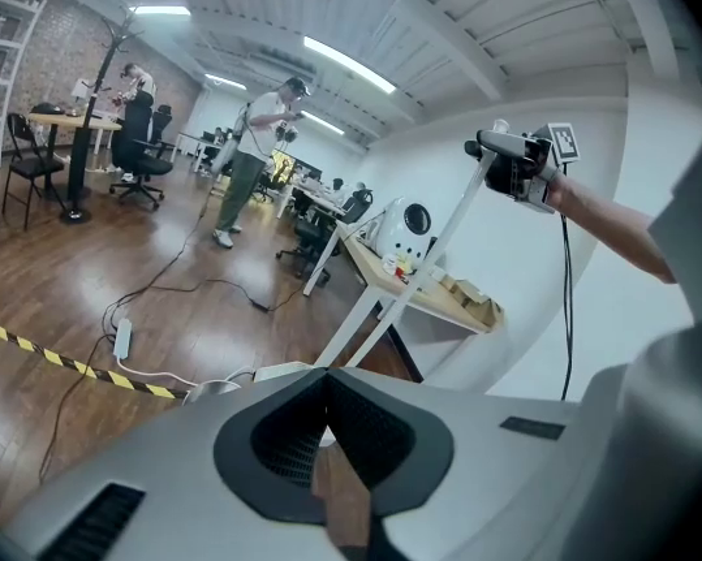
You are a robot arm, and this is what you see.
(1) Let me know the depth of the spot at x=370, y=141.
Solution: Approximately 4.6 meters
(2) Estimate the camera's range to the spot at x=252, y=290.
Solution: Approximately 1.4 meters
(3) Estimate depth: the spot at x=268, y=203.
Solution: Approximately 4.0 meters
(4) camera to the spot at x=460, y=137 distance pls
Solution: Approximately 1.9 meters
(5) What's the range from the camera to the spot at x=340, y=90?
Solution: Approximately 3.1 meters
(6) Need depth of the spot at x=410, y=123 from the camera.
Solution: Approximately 3.1 meters
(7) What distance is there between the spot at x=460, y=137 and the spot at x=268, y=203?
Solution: Approximately 3.9 meters
